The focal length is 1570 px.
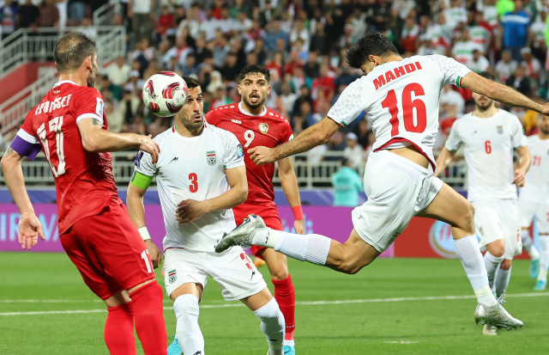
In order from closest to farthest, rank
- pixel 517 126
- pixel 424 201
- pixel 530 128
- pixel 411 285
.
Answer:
pixel 424 201 < pixel 517 126 < pixel 411 285 < pixel 530 128

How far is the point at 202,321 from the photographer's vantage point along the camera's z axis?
19078 millimetres

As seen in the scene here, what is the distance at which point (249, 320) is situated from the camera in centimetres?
1934

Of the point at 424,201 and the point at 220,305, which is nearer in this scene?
the point at 424,201

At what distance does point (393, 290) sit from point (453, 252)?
9390 millimetres

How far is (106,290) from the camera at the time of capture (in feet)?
37.1

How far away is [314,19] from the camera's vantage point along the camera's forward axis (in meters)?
46.5

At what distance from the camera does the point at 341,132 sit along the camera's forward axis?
129 feet

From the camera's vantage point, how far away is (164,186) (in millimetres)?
13008

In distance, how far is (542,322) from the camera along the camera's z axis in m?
18.5

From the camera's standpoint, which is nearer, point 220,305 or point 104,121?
point 104,121

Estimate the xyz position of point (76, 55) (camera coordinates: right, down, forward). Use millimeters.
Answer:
(-1391, -857, 11047)

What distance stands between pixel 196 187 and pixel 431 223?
71.2 ft

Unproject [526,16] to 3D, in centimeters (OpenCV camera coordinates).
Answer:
(648, -413, 4041)

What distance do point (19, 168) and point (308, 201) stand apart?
2573 cm

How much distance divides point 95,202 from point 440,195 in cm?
344

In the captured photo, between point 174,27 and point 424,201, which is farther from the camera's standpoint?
point 174,27

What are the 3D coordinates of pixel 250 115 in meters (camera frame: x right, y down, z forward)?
(-0.25, -0.66, 16.72)

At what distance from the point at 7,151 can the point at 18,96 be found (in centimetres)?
3797

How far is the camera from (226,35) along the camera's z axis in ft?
153

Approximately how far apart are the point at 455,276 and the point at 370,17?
1677 cm

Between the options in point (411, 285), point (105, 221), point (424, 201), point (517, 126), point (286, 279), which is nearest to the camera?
point (105, 221)

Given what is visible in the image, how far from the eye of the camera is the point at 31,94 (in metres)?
50.2
